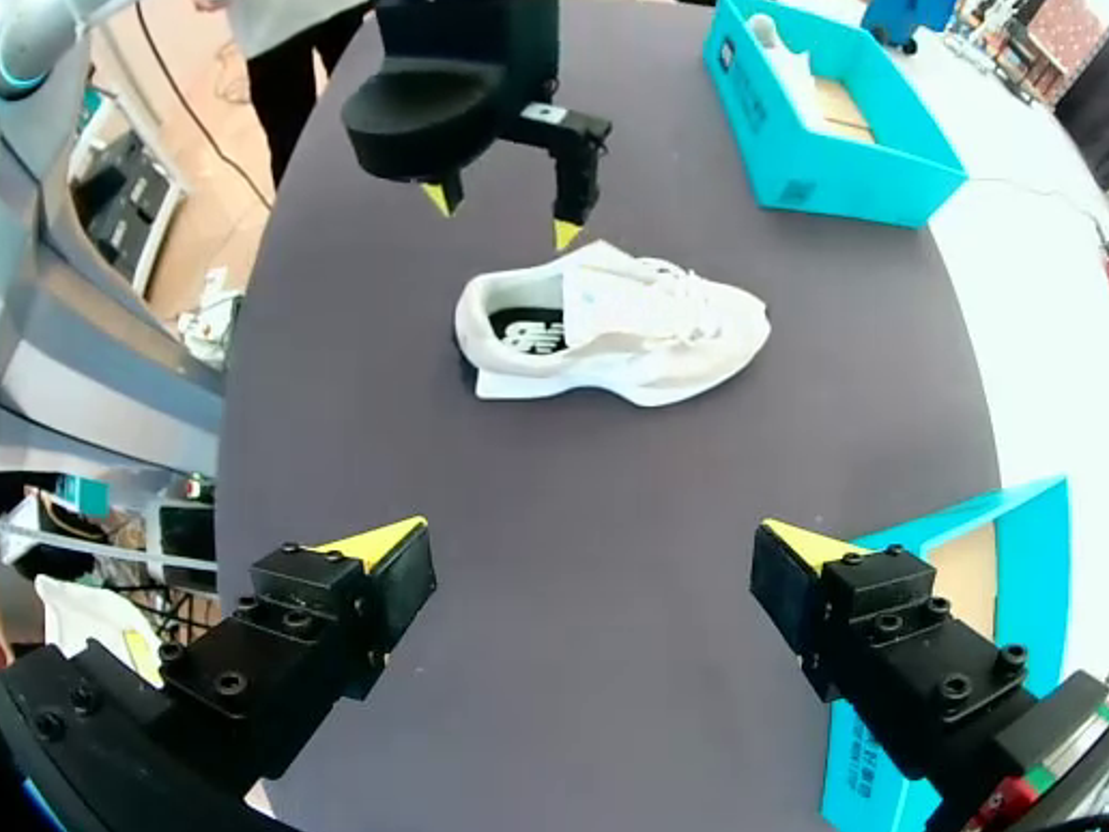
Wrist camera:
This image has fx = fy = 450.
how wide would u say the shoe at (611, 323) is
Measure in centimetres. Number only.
12.5
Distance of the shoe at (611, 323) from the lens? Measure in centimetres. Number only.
35.1
